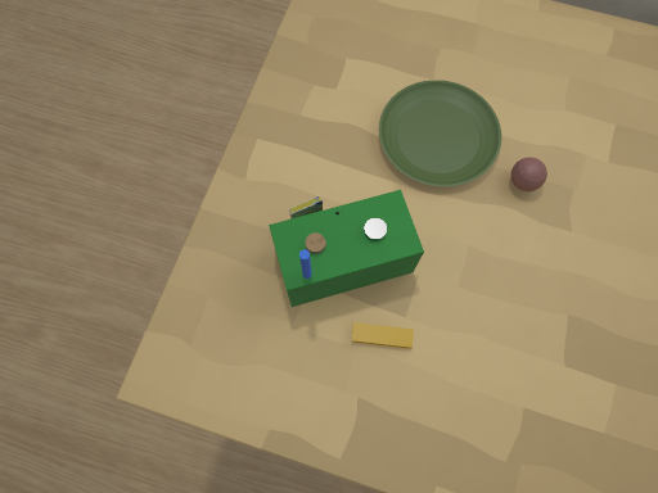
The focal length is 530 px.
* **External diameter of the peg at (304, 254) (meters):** 0.01
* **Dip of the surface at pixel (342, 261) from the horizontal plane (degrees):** 0
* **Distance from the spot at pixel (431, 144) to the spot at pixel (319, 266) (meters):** 0.25
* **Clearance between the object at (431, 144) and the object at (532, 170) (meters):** 0.02
